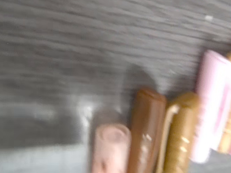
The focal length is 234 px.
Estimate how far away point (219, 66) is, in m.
0.111
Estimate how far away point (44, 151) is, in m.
0.101
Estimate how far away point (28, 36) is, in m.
0.082
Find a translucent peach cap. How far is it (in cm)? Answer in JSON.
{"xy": [109, 162], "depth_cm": 10.1}
